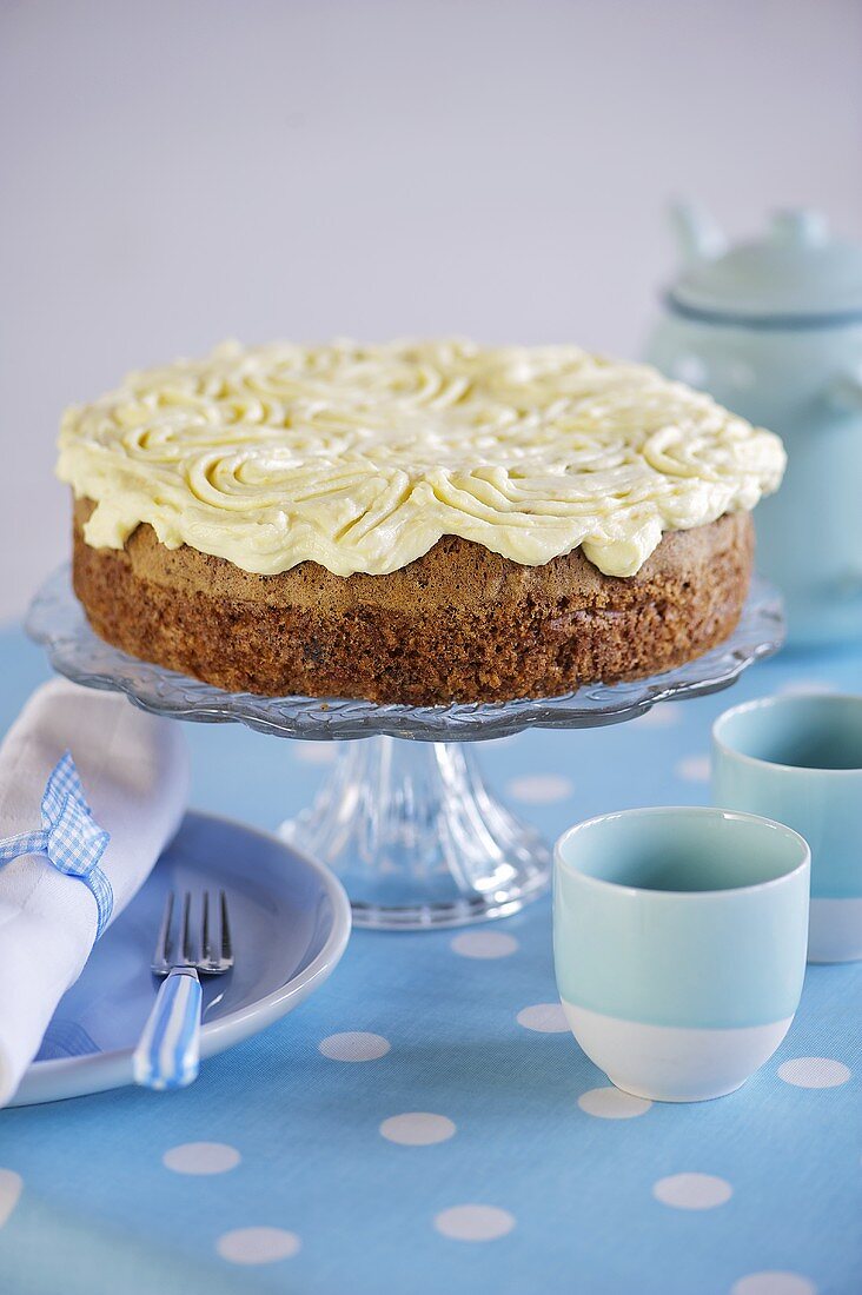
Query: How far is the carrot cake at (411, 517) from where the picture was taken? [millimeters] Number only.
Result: 792
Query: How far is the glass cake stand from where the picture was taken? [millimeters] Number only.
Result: 929
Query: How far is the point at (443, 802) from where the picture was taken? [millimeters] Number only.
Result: 924
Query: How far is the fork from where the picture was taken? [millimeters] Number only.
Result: 719
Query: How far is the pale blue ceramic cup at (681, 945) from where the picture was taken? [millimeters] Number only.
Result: 705
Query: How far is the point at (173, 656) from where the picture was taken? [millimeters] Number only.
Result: 840
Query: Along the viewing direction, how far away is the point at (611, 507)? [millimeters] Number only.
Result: 803
